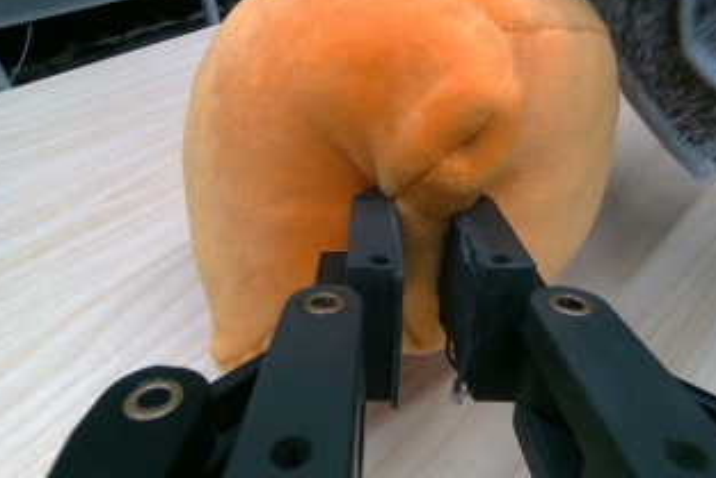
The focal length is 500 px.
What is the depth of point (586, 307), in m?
0.07
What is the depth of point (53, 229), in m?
0.22
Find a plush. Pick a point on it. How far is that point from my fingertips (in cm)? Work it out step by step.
Where the fingertips would meet: at (417, 236), depth ≈ 11.4 cm
Plush: at (406, 72), depth ≈ 9.0 cm
Forward = object depth − fingertip depth = 9.0 − 11.4 = -2.4 cm
Right of the fingertips ≈ -0.4 cm
Down from the fingertips ≈ -3.1 cm
Total distance = √(forward² + right² + down²) = √((-2.4)² + (-0.4)² + (-3.1)²) = 3.9 cm
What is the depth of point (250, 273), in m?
0.12
